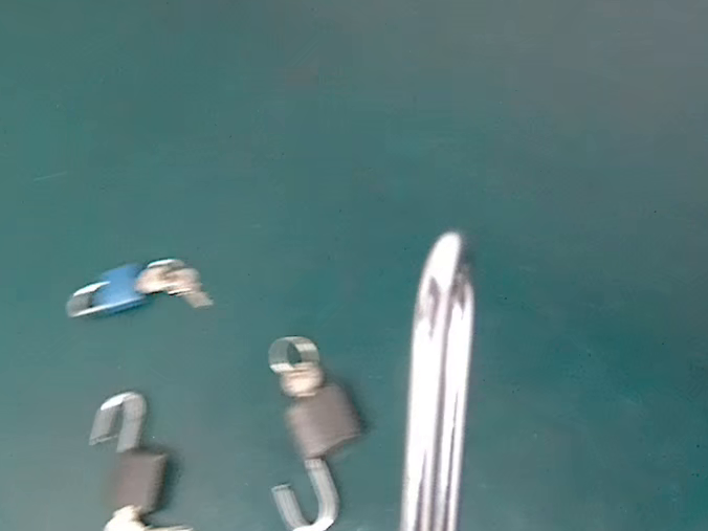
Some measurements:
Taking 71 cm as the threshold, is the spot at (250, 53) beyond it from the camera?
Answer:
no
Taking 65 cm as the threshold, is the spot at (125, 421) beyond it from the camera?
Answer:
no
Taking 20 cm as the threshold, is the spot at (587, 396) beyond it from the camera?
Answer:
yes
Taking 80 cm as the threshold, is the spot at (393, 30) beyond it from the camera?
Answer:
no
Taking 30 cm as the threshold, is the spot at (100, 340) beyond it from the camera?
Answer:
yes
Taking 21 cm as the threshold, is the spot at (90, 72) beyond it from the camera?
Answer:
yes
